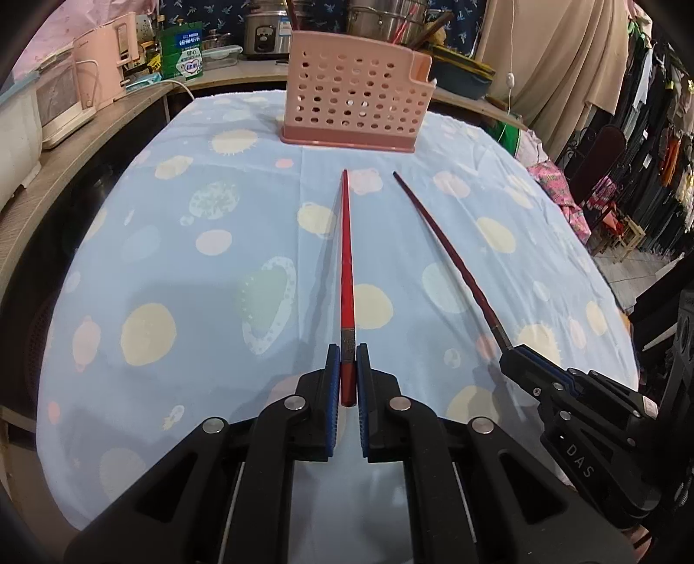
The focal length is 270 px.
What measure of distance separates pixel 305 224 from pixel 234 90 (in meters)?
0.573

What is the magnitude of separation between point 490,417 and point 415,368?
6.6cm

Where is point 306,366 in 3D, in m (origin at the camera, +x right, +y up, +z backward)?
(-0.025, -0.050, -0.150)

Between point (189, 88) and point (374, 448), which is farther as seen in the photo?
point (189, 88)

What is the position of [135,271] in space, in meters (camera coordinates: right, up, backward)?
(-0.167, 0.008, -0.161)

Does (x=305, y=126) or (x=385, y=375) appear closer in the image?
(x=385, y=375)

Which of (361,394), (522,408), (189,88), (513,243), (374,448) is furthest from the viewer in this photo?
(189,88)

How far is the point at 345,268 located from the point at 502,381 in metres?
0.140

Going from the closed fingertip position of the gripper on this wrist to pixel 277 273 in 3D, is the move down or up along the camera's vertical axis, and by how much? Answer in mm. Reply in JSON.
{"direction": "up", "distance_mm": 41}

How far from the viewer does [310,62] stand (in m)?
0.214

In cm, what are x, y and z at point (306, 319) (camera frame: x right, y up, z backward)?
(-2.6, -2.4, -16.8)

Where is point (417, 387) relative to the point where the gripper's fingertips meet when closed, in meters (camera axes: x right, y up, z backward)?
(0.044, -0.030, -0.021)

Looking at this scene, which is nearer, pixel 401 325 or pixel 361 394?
pixel 361 394

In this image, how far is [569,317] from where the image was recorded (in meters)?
0.207

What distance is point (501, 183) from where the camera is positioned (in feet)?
1.090

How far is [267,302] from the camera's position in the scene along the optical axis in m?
0.169

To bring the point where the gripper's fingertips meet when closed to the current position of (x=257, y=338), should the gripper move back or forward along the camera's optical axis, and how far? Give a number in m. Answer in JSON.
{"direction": "forward", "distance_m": 0.024}

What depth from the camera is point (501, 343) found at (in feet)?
0.531

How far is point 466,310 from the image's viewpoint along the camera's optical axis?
0.626 ft

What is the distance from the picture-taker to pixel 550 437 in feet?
0.261

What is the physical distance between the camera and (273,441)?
6.1 cm

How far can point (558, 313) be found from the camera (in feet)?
0.675

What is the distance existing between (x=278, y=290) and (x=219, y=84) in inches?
24.90

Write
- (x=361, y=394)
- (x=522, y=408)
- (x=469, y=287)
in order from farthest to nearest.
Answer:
(x=469, y=287) > (x=522, y=408) > (x=361, y=394)

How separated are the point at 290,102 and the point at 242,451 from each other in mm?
323

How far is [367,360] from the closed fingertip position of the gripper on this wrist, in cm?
2.5

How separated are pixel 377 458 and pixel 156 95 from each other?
0.655 metres
